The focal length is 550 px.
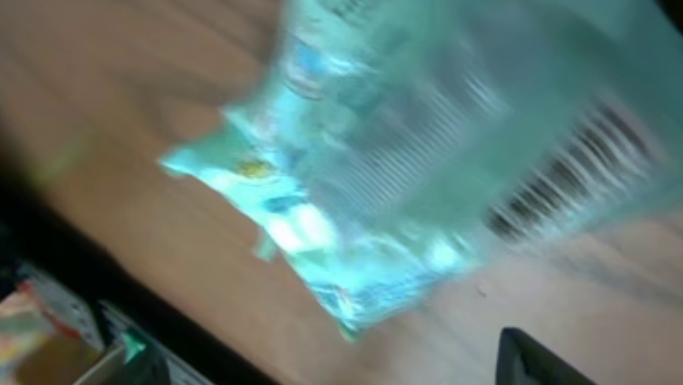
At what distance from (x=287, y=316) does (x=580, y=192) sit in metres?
0.178

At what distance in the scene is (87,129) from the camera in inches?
9.49

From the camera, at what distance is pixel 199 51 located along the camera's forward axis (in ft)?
0.538

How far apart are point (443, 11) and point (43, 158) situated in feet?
0.924

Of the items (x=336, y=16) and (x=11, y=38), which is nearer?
(x=336, y=16)

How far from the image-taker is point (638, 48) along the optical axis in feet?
0.255

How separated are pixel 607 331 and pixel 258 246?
0.127 metres

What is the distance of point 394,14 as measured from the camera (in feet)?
0.252

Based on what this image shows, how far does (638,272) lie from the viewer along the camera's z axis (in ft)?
0.416

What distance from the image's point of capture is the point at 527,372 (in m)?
0.077

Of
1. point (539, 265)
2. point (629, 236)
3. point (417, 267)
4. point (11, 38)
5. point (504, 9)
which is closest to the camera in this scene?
point (504, 9)

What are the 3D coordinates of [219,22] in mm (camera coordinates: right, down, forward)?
(-34, -47, 152)

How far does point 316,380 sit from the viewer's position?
27.0 centimetres

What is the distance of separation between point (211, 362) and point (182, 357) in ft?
0.054

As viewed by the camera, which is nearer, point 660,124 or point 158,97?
point 660,124

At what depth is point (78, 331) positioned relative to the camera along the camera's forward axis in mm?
358

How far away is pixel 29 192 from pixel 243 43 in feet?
0.866

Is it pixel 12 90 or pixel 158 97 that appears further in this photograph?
pixel 12 90

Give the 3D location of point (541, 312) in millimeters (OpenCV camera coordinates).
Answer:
(54, 33, 153)

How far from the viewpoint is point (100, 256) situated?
1.116 ft

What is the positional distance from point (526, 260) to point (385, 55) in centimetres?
8.4

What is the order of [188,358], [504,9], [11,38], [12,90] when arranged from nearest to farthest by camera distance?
[504,9], [11,38], [12,90], [188,358]

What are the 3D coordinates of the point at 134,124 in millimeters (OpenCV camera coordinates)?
(-82, -27, 214)
